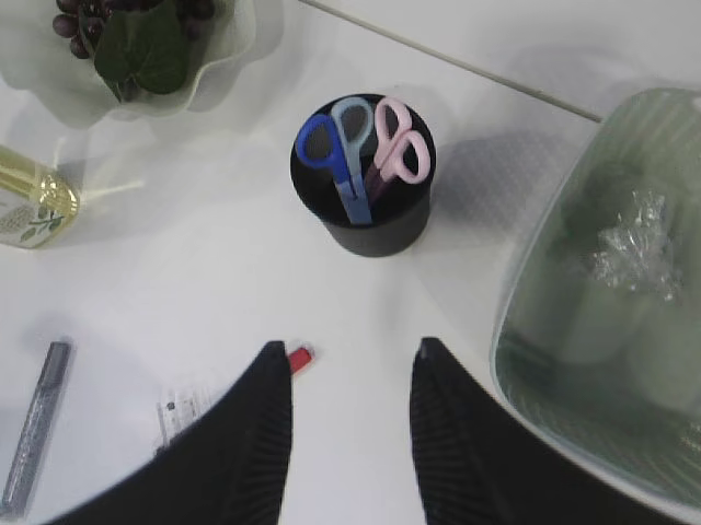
how far do the fingers have to go forward to get to the pen holder at pixel (379, 237)
Give it in mm.
194 millimeters.
Should the hand be moved left or right to match up with the pen holder at pixel (379, 237)?
Right.
How far is it from the fingertips to the basket at pixel (526, 327), in mm?
276 millimeters.
